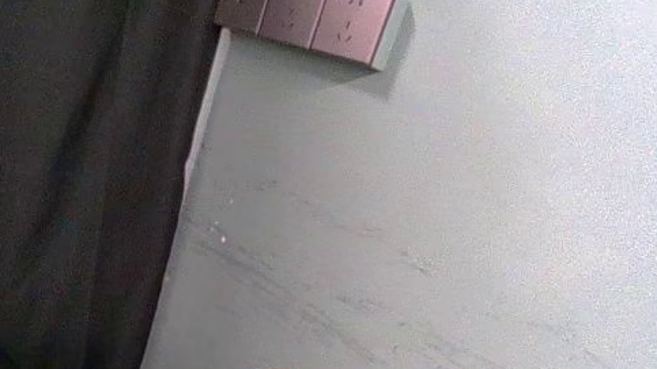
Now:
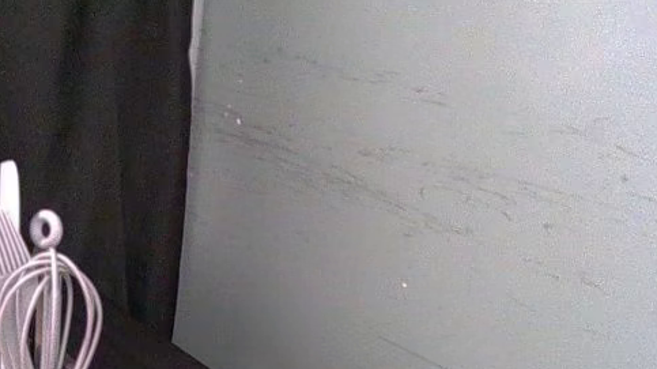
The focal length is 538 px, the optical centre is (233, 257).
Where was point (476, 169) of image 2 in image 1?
[450, 341]
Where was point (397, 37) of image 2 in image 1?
[390, 198]
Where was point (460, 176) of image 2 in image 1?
[433, 344]
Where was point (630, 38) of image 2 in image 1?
[607, 255]
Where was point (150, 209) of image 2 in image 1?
[119, 306]
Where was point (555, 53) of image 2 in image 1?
[537, 251]
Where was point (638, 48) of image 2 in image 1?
[614, 265]
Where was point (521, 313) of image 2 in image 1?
out of view
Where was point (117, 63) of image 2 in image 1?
[112, 163]
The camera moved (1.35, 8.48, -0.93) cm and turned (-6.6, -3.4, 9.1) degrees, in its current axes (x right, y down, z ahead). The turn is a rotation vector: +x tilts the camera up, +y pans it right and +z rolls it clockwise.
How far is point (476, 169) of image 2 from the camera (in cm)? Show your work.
Match in image 1: (450, 341)
Lens distortion: small
Without the rotation = (450, 341) rotated by (6.6, 3.4, -9.1) degrees = (492, 242)
Disparity in y = 242 - 169 = 73 px
Pixels from centre = 242 - 257 = -15 px
Depth = (focal length × move down - pixels from centre × move ahead) / disparity = (538 × 8.48 - (-15) × (-0.93)) / 73 = (4562.24 - 13.95) / 73 = 4548.29 / 73 = 62.3 cm
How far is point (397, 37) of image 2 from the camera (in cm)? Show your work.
Match in image 1: (390, 198)
Lens distortion: small
Without the rotation = (390, 198) rotated by (6.6, 3.4, -9.1) degrees = (412, 105)
Disparity in y = 105 - 37 = 68 px
Pixels from centre = 105 - 257 = -152 px
Depth = (focal length × move down - pixels from centre × move ahead) / disparity = (538 × 8.48 - (-152) × (-0.93)) / 68 = (4562.24 - 141.36) / 68 = 4420.88 / 68 = 65.0 cm
